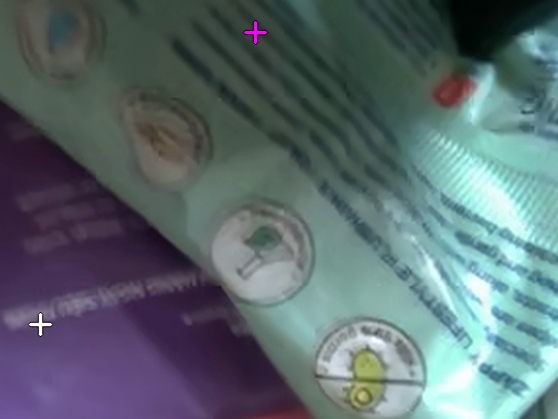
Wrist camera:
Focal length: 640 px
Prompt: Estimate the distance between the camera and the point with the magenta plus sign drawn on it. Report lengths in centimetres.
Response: 9

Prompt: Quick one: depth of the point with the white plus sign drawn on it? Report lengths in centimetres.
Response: 9

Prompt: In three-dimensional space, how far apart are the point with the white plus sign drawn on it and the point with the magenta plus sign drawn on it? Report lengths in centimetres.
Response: 5

